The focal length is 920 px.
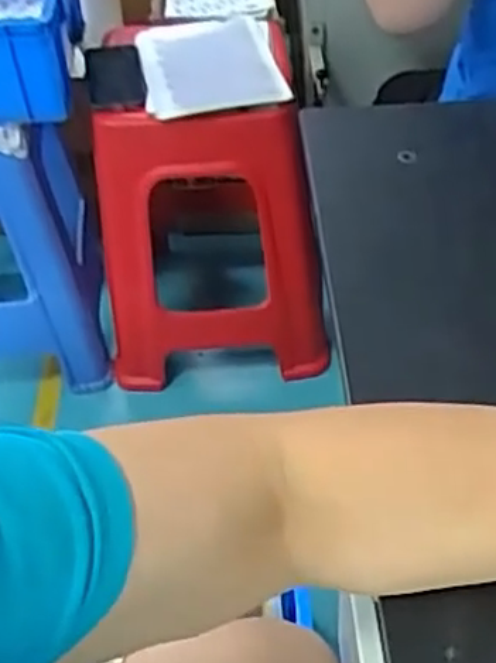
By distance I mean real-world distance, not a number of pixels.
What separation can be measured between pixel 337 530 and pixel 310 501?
0.056 ft

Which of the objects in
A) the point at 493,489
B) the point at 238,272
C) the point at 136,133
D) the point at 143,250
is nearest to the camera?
the point at 493,489

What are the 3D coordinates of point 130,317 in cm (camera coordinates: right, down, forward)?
(-17.8, -1.9, 143.6)

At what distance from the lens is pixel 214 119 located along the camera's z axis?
1.236m

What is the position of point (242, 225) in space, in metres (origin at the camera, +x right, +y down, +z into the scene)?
(-0.008, -0.197, 1.766)

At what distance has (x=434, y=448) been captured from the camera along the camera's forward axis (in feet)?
1.274

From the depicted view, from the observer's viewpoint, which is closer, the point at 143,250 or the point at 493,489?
the point at 493,489

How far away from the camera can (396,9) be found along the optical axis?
41.27 inches

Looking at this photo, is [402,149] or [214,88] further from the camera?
[214,88]

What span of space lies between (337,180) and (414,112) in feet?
0.272

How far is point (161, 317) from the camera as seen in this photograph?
142.4cm

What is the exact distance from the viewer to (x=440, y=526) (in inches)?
14.93

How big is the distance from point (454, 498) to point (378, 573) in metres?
0.046

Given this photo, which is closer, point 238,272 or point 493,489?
point 493,489

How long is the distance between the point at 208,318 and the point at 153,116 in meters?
0.314

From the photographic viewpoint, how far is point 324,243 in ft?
1.910

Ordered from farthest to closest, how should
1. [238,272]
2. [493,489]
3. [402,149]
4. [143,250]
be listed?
1. [238,272]
2. [143,250]
3. [402,149]
4. [493,489]

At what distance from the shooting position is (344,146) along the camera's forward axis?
25.26 inches

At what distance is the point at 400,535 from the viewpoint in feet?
1.245

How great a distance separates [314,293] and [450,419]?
969mm

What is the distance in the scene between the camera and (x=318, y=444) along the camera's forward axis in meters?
0.393

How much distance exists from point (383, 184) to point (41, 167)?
0.879 meters

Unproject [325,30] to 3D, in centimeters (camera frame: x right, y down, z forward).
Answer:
(12.3, -46.4, 147.1)
